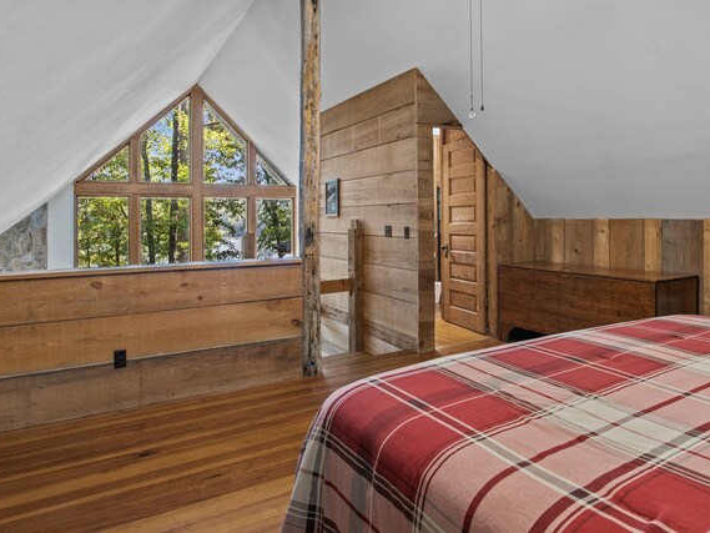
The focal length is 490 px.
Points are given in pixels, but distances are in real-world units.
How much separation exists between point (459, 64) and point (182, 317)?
8.05 ft

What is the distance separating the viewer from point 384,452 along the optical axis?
35.1 inches

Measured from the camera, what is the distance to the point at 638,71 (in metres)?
2.49

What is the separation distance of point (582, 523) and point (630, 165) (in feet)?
9.76

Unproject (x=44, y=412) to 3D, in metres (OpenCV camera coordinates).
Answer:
(-1.61, 0.76, 2.55)

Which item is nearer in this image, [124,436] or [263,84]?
[124,436]

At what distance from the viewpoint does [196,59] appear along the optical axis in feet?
17.3

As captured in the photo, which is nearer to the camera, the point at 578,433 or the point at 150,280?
the point at 578,433

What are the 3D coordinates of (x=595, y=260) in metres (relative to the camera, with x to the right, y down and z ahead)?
(1.84, -0.05, 3.66)

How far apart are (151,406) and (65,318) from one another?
0.67 meters

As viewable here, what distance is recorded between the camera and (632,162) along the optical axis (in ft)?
9.82

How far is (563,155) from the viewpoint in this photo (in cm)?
333

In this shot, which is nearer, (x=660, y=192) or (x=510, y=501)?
(x=510, y=501)

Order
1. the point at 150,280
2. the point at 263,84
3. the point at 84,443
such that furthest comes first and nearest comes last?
the point at 263,84 > the point at 150,280 > the point at 84,443

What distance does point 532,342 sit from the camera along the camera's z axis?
56.8 inches

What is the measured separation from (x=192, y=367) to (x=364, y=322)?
6.50ft

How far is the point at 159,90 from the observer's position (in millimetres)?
5393

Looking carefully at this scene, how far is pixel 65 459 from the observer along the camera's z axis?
217cm

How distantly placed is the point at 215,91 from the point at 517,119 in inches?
194

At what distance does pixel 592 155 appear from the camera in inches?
124

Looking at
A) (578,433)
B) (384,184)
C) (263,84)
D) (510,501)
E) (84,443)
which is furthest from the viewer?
(263,84)

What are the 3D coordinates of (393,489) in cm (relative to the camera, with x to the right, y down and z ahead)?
(7, 39, 84)

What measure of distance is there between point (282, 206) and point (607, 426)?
7.29 meters
